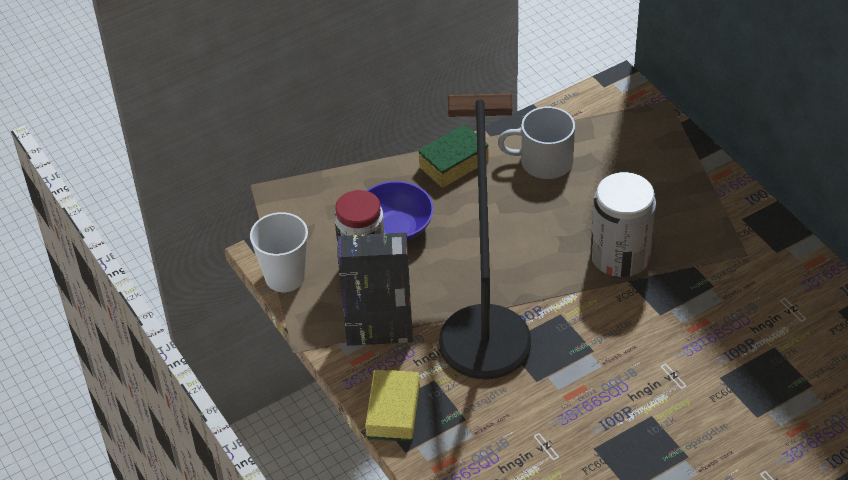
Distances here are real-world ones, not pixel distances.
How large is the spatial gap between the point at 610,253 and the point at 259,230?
0.513 meters

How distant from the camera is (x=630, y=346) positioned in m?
2.415

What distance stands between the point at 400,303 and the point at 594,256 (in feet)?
1.054

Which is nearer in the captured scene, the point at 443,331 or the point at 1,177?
the point at 443,331

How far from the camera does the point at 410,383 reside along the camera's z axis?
7.690 feet

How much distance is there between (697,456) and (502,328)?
1.097 ft

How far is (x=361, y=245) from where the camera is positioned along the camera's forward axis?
7.545 ft

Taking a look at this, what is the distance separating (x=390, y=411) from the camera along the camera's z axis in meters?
2.313

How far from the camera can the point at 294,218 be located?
2.472 meters

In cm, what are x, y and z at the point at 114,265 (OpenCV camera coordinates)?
(-37.3, 3.1, 203.9)

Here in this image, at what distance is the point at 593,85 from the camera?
9.115 feet

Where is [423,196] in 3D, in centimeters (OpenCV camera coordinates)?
(-0.1, -6.6, 257.6)

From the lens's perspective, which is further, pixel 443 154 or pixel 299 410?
pixel 299 410

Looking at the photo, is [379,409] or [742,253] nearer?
[379,409]

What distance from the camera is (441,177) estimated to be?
2.614 metres

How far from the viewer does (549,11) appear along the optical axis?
427.1 centimetres

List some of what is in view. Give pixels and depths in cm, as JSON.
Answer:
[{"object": "box", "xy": [375, 288], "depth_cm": 233.7}]

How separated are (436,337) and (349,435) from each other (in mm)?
1031
